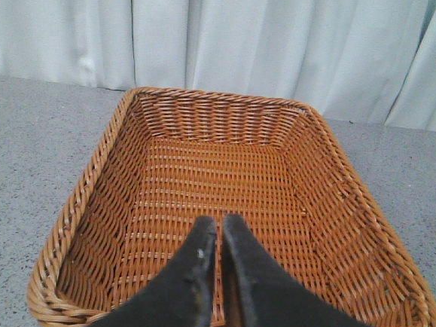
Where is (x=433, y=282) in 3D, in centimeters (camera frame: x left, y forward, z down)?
(-19.6, 34.3, 10.8)

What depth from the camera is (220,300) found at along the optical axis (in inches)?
2.52

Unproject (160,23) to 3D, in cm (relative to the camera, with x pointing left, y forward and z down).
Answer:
(8.5, 54.3, -20.6)

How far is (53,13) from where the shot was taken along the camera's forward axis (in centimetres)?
54.8

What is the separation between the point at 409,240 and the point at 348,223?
0.115 metres

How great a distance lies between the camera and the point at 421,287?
0.242 meters

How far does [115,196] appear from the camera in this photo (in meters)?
0.326

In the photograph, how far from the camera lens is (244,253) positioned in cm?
8.4

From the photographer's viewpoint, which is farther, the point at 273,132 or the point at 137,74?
the point at 137,74

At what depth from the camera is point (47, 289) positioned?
20.2cm

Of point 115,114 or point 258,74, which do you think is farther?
point 258,74

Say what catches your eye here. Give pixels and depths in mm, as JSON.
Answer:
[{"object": "brown wicker basket", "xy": [225, 192], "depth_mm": 392}]

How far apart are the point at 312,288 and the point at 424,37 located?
17.70 inches

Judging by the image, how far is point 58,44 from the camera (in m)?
0.574

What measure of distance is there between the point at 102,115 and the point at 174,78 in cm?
13.7

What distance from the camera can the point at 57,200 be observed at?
0.366 m

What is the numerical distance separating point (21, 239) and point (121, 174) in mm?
98

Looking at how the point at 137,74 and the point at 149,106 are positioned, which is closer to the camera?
the point at 149,106
